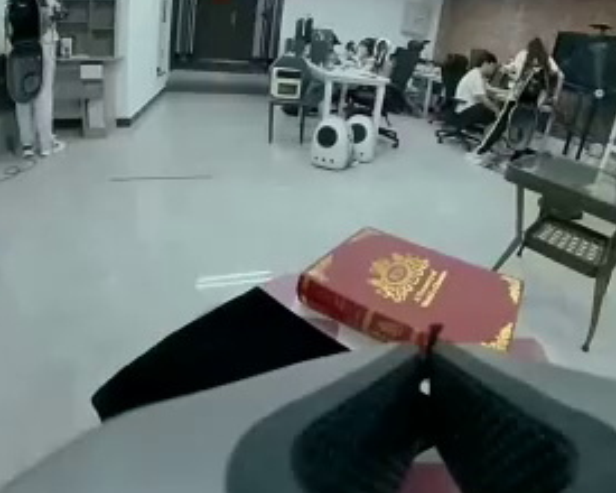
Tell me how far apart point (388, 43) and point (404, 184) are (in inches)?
101.40

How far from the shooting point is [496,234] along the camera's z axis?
1963 millimetres

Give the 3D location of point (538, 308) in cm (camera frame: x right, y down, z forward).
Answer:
(106.2, 34.2, 136.3)

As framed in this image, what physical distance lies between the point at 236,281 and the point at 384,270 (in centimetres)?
117.3

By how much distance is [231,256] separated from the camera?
1713 mm

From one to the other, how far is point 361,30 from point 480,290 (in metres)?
5.37

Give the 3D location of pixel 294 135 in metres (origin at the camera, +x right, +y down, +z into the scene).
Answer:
(-0.177, -1.165, 3.528)

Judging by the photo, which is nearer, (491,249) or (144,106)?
(491,249)

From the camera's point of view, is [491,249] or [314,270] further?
[491,249]

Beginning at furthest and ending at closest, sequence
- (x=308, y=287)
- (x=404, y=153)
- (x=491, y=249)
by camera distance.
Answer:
(x=404, y=153)
(x=491, y=249)
(x=308, y=287)

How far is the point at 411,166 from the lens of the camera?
2970 mm

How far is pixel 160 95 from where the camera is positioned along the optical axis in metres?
4.77

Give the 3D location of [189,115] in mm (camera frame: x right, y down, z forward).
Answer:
(-1480, -1496, 3939)

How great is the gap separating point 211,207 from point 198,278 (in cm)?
66.8

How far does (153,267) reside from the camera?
1598 mm

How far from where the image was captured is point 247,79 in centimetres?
532.4

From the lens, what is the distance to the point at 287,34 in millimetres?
4727

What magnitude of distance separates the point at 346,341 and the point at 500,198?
2.58 metres

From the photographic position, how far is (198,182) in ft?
7.81

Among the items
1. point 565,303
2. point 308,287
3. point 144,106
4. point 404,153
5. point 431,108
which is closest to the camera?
point 308,287

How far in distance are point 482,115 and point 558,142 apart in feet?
3.70

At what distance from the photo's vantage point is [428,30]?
4.38m
